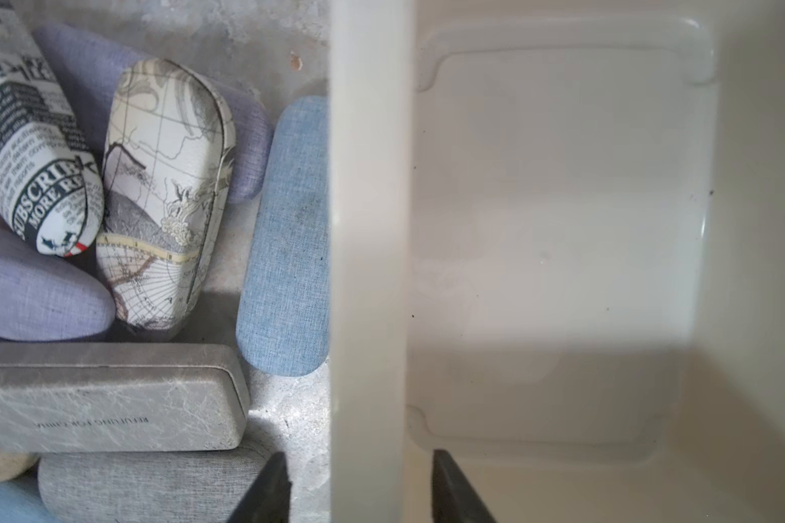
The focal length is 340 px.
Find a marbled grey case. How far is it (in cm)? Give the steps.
Pixel: (35, 396)
Endpoints: (87, 451), (88, 343)
Span in pixels = √((88 - 87)² + (451 - 343)²) = 108 px
Physical span ≈ 6.8 cm
Depth = focal length · physical span / span in pixels = 340 · 6.8 / 108 = 21.4 cm
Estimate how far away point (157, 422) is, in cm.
20.8
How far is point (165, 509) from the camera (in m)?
0.224
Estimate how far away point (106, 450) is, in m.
0.220
